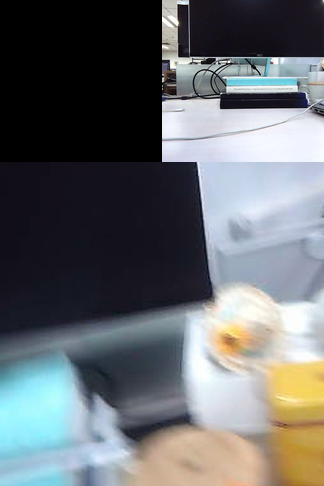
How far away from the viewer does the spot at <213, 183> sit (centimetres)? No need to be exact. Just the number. 71
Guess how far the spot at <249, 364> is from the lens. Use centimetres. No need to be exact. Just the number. 46
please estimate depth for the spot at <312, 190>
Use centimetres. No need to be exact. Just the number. 72
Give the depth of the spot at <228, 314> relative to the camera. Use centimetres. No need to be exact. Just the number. 47
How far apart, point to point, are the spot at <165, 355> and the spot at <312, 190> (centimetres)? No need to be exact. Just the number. 27
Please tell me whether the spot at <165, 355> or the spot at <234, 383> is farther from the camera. spot at <165, 355>
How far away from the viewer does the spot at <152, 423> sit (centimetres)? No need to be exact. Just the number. 62
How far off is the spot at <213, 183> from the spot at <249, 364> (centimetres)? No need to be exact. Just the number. 32
